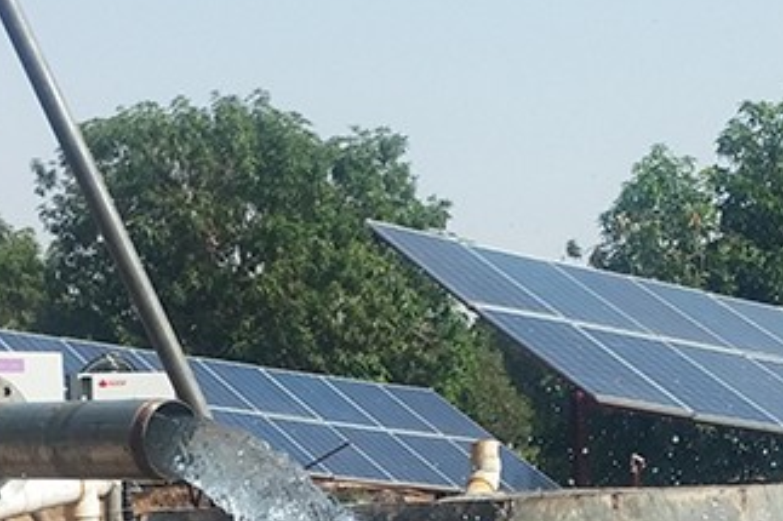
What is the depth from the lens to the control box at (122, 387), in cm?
787.1
